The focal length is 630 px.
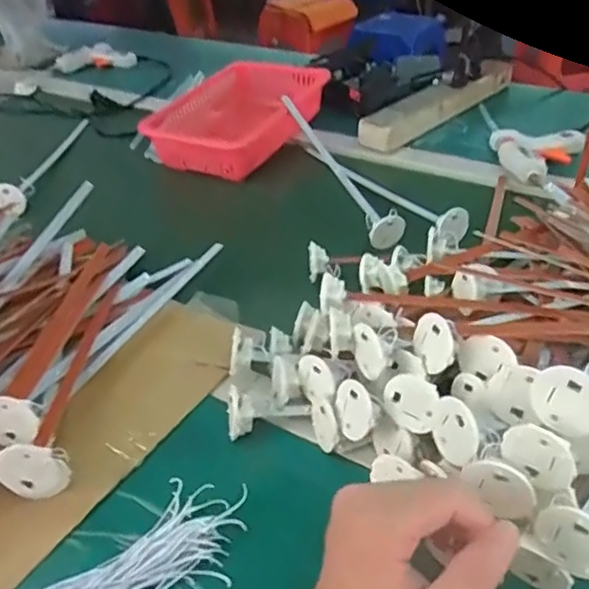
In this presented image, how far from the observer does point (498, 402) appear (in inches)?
14.84

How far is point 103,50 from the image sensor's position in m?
1.25

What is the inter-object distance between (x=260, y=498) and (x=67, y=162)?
0.68 m

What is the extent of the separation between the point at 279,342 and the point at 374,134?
43.6 centimetres

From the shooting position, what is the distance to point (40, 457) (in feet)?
1.27

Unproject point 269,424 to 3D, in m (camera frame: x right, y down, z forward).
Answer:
(-0.018, 0.095, 0.459)

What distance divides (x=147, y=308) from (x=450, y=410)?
31.2cm

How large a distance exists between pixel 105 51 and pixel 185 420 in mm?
1005

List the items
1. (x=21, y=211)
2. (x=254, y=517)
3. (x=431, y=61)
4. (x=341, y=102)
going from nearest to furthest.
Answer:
(x=254, y=517), (x=21, y=211), (x=341, y=102), (x=431, y=61)

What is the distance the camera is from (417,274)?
1.840 feet

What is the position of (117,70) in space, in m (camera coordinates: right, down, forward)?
(-0.348, -0.442, 1.243)

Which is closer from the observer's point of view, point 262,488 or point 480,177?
point 262,488

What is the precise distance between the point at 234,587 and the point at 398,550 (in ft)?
0.44

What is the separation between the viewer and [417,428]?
0.40m

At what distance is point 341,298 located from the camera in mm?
491

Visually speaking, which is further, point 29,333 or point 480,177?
point 480,177

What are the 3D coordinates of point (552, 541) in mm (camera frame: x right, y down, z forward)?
(132, 127, 324)

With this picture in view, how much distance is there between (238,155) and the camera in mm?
789

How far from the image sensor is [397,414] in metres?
0.41

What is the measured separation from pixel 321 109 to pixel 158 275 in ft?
1.38

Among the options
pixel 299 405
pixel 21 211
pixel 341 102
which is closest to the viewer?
pixel 299 405

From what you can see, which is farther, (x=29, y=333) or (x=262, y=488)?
(x=29, y=333)

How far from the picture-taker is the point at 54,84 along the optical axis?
4.093 feet
